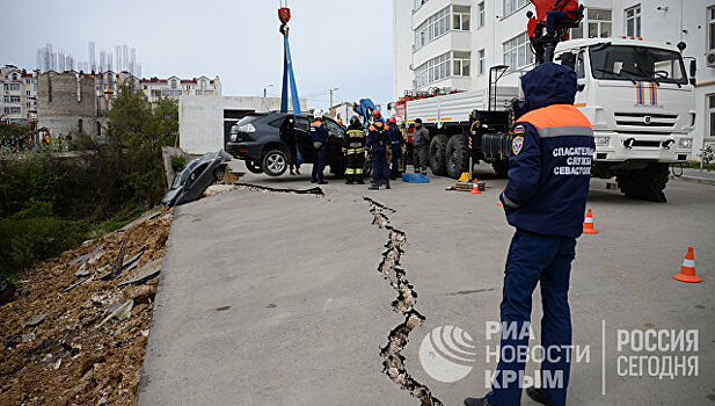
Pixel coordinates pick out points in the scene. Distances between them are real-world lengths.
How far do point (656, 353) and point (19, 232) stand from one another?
16.8 m

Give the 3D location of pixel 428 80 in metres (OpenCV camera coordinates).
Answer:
(4.83, -8.35, 35.28)

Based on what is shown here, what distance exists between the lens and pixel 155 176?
2605cm

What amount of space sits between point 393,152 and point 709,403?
11.4 m

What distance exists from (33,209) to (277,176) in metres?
13.1

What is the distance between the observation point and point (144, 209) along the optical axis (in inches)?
886

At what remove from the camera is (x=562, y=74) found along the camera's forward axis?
2783 mm

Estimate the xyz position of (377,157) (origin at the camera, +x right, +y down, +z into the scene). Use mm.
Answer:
(453, -1052, 11883)

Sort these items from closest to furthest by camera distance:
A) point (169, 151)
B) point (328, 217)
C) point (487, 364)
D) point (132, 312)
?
point (487, 364)
point (132, 312)
point (328, 217)
point (169, 151)

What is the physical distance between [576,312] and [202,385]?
114 inches

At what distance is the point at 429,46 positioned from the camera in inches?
1350

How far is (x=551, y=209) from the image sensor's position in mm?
2717

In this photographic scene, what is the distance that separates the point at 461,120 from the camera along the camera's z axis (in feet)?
44.7

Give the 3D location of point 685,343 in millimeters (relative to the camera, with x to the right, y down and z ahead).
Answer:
(2285, 981, 3602)

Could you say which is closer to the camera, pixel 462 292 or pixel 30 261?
pixel 462 292

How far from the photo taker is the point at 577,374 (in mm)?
3242

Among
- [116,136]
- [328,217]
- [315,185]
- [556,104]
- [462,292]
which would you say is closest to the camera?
[556,104]

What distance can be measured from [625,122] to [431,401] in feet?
25.5

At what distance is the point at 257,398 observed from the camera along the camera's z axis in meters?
3.11

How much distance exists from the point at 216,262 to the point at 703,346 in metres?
5.03

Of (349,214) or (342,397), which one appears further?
(349,214)

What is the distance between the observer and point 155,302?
5.12 meters

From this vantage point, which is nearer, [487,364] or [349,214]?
[487,364]
